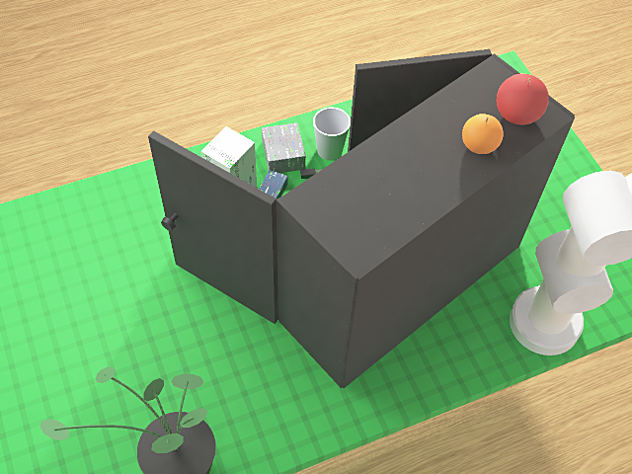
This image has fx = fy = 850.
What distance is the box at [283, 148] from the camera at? 1.77 m
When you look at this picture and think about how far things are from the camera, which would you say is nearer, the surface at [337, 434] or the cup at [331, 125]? The surface at [337, 434]
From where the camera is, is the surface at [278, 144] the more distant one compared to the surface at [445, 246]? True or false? True
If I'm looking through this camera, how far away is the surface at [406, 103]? 1.52 m
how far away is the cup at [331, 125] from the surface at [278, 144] 0.12 m
